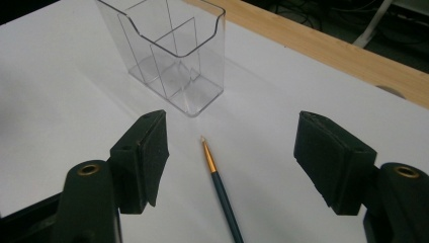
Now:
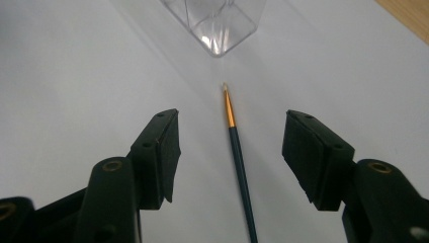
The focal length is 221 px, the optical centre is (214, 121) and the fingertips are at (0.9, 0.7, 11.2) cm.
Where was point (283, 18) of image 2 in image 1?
[244, 80]
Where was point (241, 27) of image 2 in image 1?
[210, 91]
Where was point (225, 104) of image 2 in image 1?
[204, 153]
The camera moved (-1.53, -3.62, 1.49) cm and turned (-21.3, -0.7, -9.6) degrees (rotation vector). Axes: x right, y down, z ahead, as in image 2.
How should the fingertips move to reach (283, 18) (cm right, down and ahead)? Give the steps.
Same point in image 1: (244, 80)
Lens distortion: small
Without the rotation = (244, 80) rotated by (21.3, 0.7, 9.6) degrees = (267, -9)
Shift in y = -9 - 18 = -27 px
Pixels from centre = -9 - 121 = -130 px
Depth = (focal length · move down - pixels from centre · move ahead) / shift = (221 · (-3.62) - (-130) · 1.49) / (-27) = (-800.02 - (-193.7)) / (-27) = -606.32 / (-27) = 22.5 cm
Right of the camera = (x - centre x) · depth / focal length = (283 - 214) · 22.5 / 221 = 7.0 cm
Down from the camera = (y - centre y) · depth / focal length = (18 - 121) · 22.5 / 221 = -10.5 cm
Offset = (right, down, depth) - fingertips = (7.0, -10.5, 22.5) - (0.9, 0.7, 11.2) = (6.1, -11.2, 11.3) cm
Would closing now pinch that exact spot? no
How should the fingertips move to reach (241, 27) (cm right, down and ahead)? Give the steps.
Same point in image 1: (210, 91)
Lens distortion: small
Without the rotation = (210, 91) rotated by (21.3, 0.7, 9.6) degrees = (226, -1)
Shift in y = -1 - 27 = -28 px
Pixels from centre = -1 - 121 = -122 px
Depth = (focal length · move down - pixels from centre · move ahead) / shift = (221 · (-3.62) - (-122) · 1.49) / (-28) = (-800.02 - (-181.78)) / (-28) = -618.24 / (-28) = 22.1 cm
Right of the camera = (x - centre x) · depth / focal length = (241 - 214) · 22.1 / 221 = 2.7 cm
Down from the camera = (y - centre y) · depth / focal length = (27 - 121) · 22.1 / 221 = -9.4 cm
Offset = (right, down, depth) - fingertips = (2.7, -9.4, 22.1) - (0.9, 0.7, 11.2) = (1.8, -10.1, 10.9) cm
Would closing now pinch that exact spot? no
